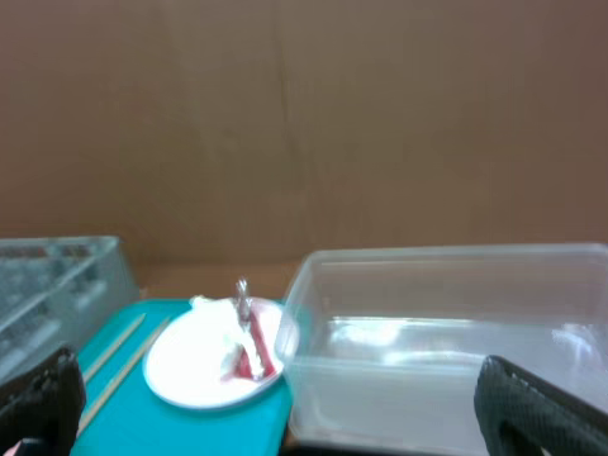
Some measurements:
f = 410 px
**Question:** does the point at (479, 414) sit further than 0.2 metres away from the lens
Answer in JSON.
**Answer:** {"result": false}

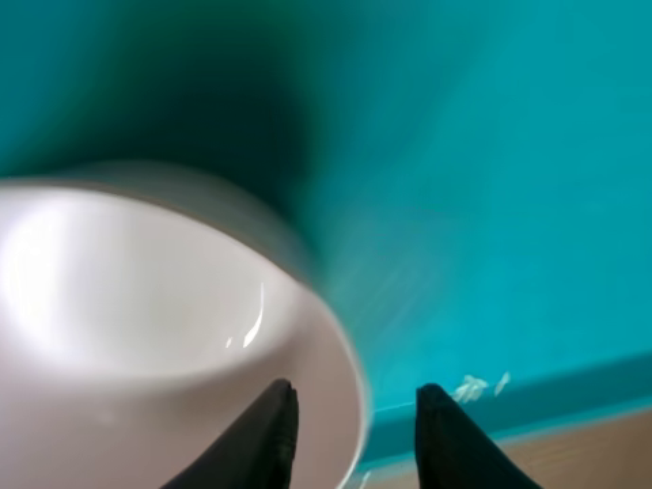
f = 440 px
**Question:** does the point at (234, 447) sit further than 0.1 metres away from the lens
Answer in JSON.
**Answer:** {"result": false}

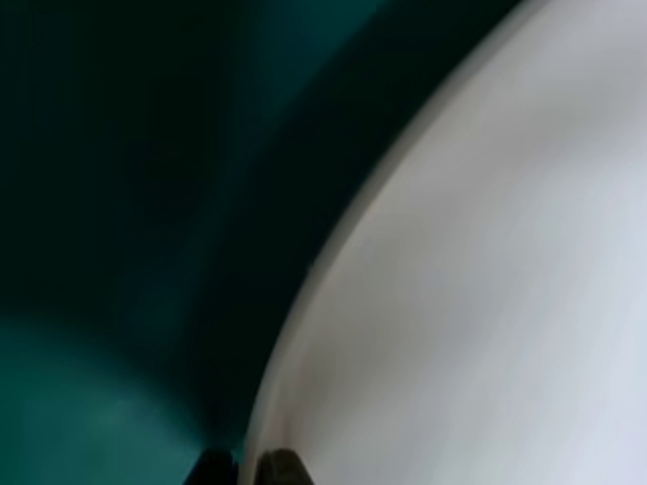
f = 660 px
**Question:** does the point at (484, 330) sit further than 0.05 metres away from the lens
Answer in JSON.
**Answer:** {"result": true}

